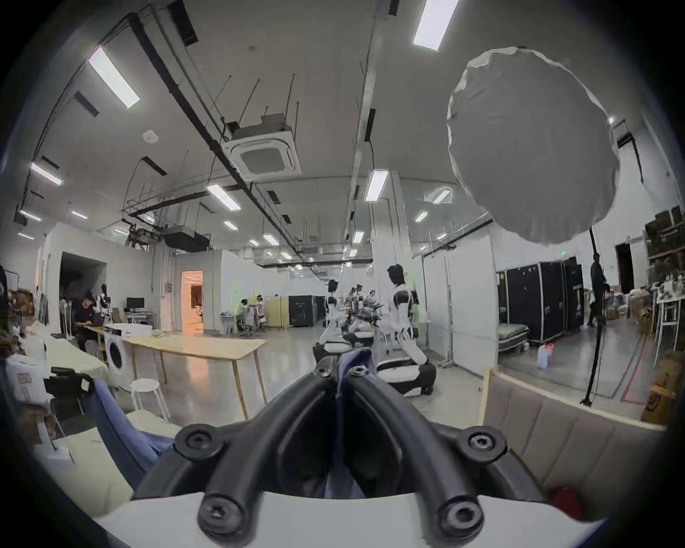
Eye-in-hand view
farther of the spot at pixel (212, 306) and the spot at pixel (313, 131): The spot at pixel (212, 306).
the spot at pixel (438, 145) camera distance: 4.4 m.
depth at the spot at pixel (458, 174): 0.8 m.
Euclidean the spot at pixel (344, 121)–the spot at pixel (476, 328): 4.8 m.
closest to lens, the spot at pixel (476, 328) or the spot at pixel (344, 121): The spot at pixel (476, 328).
